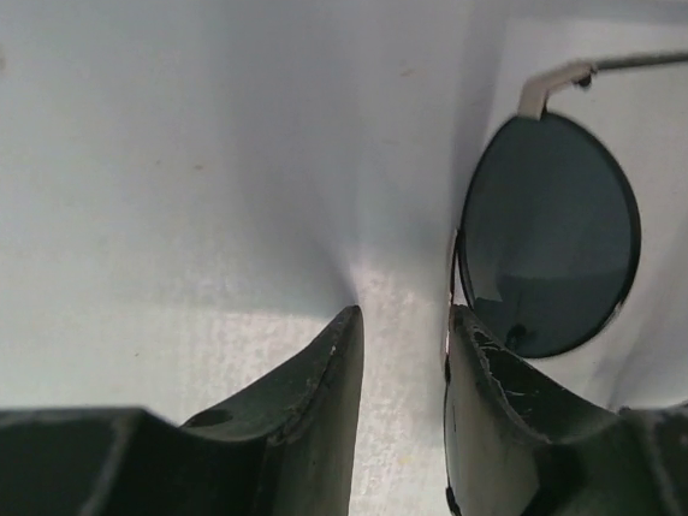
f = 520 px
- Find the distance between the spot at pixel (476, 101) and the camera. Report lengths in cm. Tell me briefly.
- The distance from the camera to the spot at pixel (476, 101) is 12.4 cm.
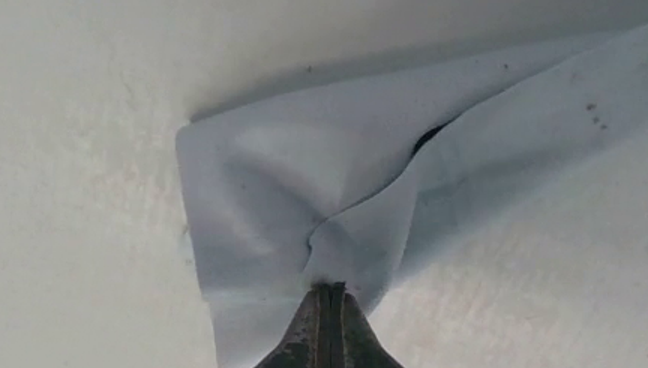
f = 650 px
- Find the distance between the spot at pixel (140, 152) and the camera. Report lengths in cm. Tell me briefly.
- The distance from the camera to the spot at pixel (140, 152) is 16.2 cm.
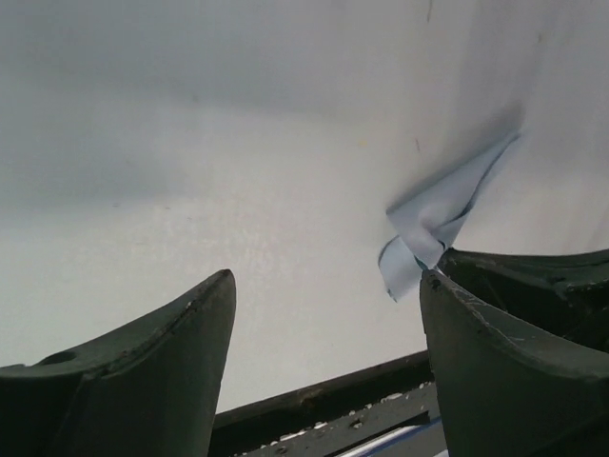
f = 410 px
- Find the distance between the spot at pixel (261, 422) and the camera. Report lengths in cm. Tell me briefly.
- The distance from the camera to the spot at pixel (261, 422) is 27.2 cm.
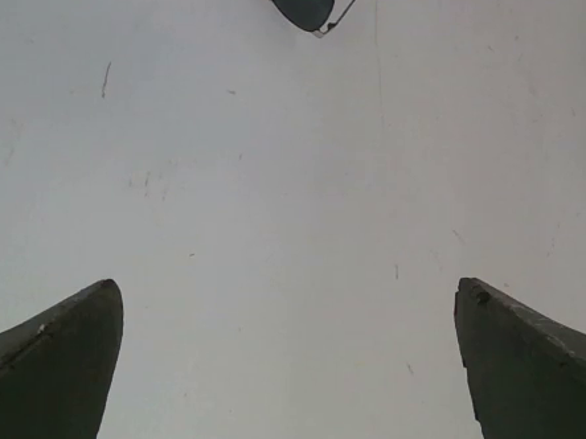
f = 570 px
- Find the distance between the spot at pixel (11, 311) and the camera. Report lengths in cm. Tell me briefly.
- The distance from the camera to the spot at pixel (11, 311) is 31.5 cm.
